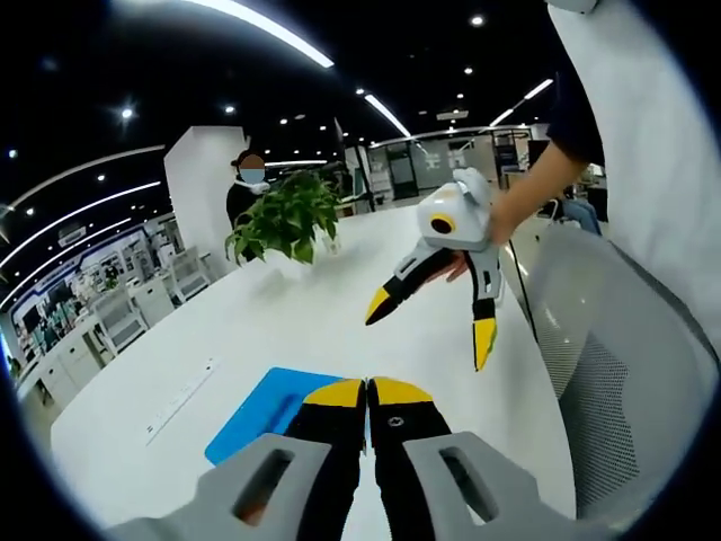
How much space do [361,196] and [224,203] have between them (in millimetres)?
2021

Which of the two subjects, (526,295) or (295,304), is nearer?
(526,295)

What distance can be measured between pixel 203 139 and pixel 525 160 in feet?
20.935

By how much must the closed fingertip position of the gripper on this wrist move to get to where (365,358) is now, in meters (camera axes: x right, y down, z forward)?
(-0.003, 0.078, 0.237)

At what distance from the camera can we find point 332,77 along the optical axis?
2629 millimetres

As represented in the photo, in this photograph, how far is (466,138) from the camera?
473.6 centimetres

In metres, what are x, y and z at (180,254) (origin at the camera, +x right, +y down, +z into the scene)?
(-2.122, -0.194, 2.130)

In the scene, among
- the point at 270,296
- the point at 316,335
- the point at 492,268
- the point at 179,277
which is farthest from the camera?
the point at 179,277

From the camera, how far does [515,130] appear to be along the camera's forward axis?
4.303 metres

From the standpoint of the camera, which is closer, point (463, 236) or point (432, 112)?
point (463, 236)

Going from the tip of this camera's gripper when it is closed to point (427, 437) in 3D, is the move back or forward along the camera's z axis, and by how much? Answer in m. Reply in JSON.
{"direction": "back", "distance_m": 0.060}

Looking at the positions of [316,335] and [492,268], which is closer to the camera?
[492,268]

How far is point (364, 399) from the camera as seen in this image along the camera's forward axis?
97 mm

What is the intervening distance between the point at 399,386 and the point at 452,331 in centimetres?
29.7

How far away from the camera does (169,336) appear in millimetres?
555

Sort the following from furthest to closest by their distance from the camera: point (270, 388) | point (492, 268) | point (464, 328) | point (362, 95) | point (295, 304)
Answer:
1. point (362, 95)
2. point (295, 304)
3. point (464, 328)
4. point (270, 388)
5. point (492, 268)

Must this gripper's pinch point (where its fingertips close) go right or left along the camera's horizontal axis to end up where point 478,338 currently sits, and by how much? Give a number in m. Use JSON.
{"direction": "right", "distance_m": 0.102}

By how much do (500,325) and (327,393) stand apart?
34.7 cm

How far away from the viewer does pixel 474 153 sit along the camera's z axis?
15.796 feet

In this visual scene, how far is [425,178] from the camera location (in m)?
5.210

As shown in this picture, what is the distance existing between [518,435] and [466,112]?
20.479 feet

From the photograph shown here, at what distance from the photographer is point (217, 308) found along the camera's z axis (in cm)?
69.6

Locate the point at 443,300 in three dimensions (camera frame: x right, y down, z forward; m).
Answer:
(0.156, 0.059, 0.456)

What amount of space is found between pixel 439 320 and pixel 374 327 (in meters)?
0.120

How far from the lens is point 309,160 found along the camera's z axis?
5.038 meters

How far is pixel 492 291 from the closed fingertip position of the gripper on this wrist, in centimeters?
16.1

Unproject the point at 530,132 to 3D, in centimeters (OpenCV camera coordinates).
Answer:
(419.2, -352.7, 419.2)
